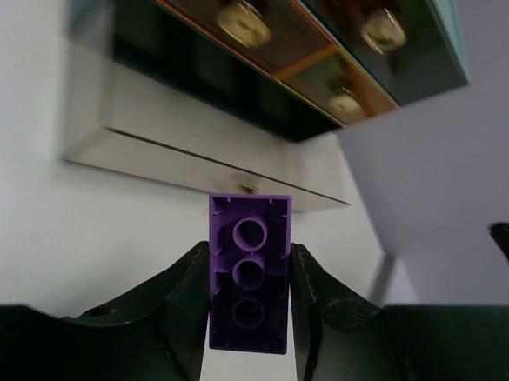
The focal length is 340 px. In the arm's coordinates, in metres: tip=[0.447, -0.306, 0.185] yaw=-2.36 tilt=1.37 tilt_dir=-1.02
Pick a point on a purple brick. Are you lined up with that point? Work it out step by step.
Purple brick: at (250, 271)
Going straight down, the gripper lands at: (92, 289)
Offset right in the image ≈ -0.008 m (measured in the arm's xy plane; from this camera angle, the point appears right of the landing spot)
Offset up in the image ≈ -0.012 m (measured in the arm's xy plane; from this camera angle, the point appears above the landing spot)
Image right, in the arm's axes = (cos(yaw), sin(yaw)) = (cos(-2.36), sin(-2.36)) = (-0.710, -0.704)
Image up, in the arm's axes = (-sin(yaw), cos(yaw)) = (0.704, -0.710)
Move = offset right × image right + offset up × image up = -0.008 × (-0.710, -0.704) + (-0.012) × (0.704, -0.710) = (-0.003, 0.014) m
Target = tip + move = (0.447, -0.306) + (-0.003, 0.014) = (0.444, -0.292) m
Distance to move = √((-0.003)² + 0.014²) = 0.014 m
Lined up (within 0.02 m)? 0.014 < 0.02, so yes
